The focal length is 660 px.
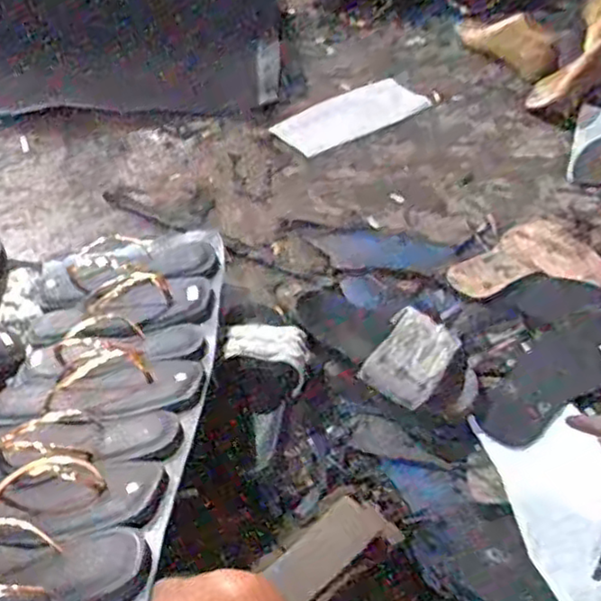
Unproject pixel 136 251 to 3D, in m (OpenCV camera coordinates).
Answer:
(-0.236, -0.067, 0.930)

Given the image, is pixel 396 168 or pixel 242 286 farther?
pixel 396 168

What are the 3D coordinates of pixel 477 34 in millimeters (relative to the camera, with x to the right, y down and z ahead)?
(317, -501, 1454)

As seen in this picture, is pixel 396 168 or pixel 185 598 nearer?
pixel 185 598

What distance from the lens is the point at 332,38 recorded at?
1.54m

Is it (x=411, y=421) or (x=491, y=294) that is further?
(x=491, y=294)

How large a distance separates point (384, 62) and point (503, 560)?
107.5 cm

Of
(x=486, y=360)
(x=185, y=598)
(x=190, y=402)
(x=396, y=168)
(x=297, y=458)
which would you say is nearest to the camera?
(x=185, y=598)

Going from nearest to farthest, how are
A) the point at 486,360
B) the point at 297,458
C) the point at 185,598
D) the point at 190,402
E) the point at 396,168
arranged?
1. the point at 185,598
2. the point at 190,402
3. the point at 297,458
4. the point at 486,360
5. the point at 396,168

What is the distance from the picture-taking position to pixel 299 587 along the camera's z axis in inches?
26.10

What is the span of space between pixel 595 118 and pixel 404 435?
754 millimetres

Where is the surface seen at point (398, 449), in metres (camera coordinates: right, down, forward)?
(0.108, 0.177, 0.800)

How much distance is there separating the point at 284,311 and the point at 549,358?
1.092ft

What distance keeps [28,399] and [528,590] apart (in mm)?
577

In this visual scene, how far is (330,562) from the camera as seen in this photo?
0.68m

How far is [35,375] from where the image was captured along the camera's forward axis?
2.592 feet

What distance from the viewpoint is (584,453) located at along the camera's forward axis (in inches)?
30.87

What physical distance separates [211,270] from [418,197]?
39.3 centimetres

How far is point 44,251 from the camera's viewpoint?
1035 mm

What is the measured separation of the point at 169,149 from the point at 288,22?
0.54m

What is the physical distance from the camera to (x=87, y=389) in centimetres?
72.5

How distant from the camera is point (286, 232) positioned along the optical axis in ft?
3.55

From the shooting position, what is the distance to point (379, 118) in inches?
53.50
